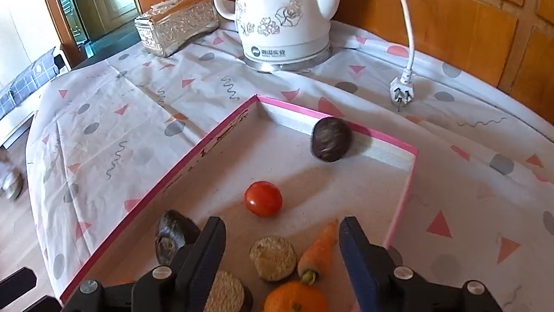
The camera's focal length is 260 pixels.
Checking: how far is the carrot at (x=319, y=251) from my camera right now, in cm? Depth: 16.4 cm.
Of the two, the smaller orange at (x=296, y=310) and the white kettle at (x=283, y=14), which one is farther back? The white kettle.
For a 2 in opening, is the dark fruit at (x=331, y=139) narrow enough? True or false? True.
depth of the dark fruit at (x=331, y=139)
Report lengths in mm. Approximately 228 mm.
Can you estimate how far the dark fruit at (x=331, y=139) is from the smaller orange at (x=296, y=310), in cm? It's about 14.7 cm.
